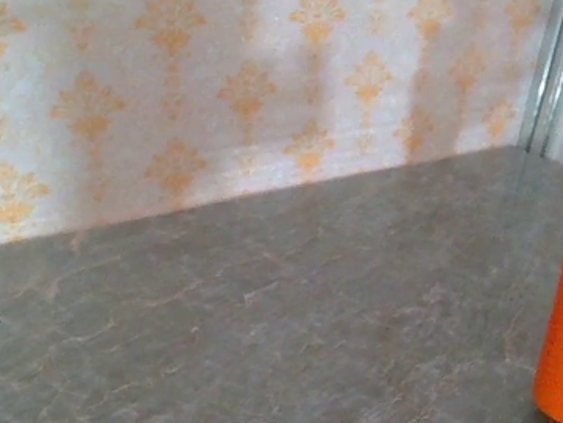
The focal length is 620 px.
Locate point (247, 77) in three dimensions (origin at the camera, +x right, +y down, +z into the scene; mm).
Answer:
(-30, -118, 562)

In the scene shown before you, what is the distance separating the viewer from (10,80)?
456 millimetres

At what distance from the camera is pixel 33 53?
459 mm

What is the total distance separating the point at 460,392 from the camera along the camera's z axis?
35.8cm

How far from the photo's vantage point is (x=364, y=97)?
645mm

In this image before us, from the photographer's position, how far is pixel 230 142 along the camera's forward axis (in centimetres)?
57.7

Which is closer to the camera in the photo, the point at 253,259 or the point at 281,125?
the point at 253,259

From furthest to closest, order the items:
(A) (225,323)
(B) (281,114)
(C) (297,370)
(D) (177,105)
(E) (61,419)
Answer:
(B) (281,114) > (D) (177,105) > (A) (225,323) > (C) (297,370) > (E) (61,419)

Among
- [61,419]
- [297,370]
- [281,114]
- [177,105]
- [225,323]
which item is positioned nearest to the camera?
[61,419]

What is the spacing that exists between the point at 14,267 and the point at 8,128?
0.340ft

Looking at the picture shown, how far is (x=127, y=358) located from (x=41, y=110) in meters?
0.214

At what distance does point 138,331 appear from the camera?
1.295 ft

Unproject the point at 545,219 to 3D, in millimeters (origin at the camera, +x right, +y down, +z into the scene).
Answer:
(256, 8, 592)

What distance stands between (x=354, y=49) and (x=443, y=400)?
37.7 cm

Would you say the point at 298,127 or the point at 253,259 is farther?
the point at 298,127

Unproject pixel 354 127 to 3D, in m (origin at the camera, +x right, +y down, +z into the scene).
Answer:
(0.077, -0.087, 0.652)

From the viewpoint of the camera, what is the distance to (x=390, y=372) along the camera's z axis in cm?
37.2

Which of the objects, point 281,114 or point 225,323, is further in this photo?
point 281,114

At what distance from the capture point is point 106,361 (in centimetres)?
36.7

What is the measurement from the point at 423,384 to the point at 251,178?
0.983 ft

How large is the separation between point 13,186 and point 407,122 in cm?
41.4

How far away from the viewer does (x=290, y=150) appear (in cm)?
61.8

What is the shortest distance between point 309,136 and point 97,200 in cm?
21.9
